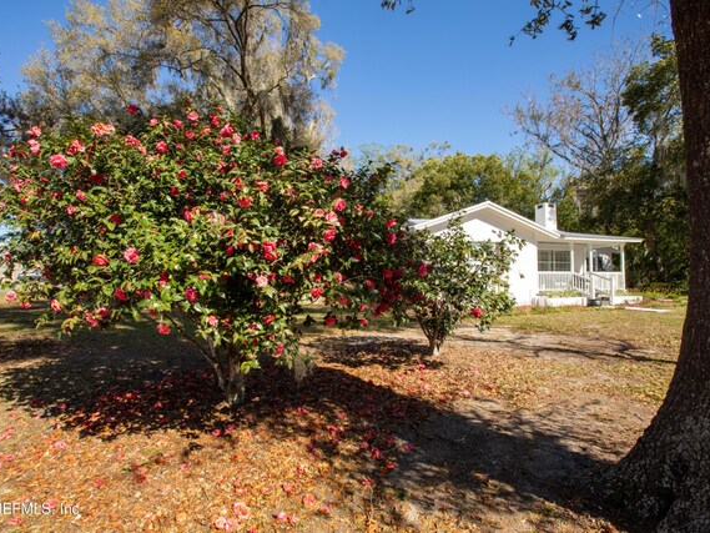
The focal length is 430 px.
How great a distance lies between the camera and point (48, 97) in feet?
42.9

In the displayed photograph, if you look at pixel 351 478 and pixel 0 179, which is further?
pixel 0 179

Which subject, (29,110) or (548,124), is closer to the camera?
(29,110)

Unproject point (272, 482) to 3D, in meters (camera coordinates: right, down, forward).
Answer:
(-0.68, 1.78, 3.49)

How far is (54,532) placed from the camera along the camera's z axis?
9.33ft

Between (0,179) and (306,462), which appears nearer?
(306,462)

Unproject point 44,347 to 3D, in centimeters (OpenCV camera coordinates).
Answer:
(-699, 182, 933)

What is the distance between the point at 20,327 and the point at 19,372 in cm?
659

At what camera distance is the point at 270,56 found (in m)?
13.6

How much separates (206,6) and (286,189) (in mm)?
11997

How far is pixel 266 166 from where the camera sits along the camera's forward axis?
4.10 meters

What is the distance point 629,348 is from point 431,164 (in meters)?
30.4

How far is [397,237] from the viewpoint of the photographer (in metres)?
4.98

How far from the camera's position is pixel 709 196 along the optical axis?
2.82 meters

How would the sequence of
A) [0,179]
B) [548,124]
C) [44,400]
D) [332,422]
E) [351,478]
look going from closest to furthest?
[351,478] → [332,422] → [44,400] → [0,179] → [548,124]

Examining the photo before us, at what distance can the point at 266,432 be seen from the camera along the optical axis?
14.4ft

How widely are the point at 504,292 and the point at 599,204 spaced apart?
75.8 ft

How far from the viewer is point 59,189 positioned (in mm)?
3820

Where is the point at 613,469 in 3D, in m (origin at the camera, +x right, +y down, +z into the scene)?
(2.00, 1.58, 3.37)

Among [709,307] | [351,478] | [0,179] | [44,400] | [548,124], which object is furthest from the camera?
[548,124]

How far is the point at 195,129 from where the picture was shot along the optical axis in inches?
175

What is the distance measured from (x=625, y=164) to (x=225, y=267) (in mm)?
28464

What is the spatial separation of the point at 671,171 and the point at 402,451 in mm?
23941
